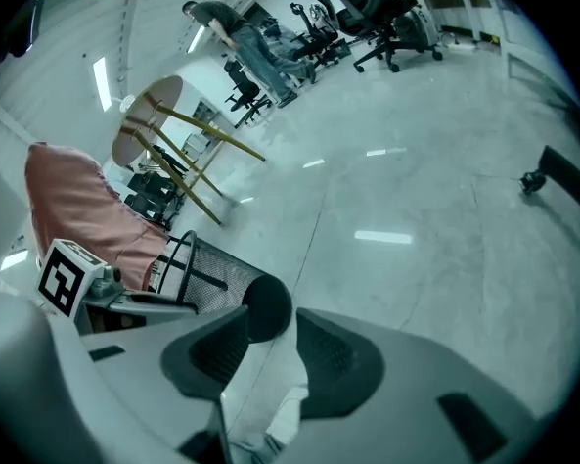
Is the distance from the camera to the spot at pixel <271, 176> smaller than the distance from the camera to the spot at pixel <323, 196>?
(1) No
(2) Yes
1
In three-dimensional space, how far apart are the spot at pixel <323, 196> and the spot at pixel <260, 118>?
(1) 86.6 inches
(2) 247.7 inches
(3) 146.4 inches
1
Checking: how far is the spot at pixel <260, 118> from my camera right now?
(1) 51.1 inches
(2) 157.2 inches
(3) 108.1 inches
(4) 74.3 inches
4
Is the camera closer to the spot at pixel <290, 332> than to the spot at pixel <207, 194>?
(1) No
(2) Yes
2
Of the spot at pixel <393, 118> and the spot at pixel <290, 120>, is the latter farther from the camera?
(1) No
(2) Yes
2
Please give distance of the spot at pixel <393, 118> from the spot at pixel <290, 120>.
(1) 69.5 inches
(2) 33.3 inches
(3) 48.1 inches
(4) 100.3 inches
2
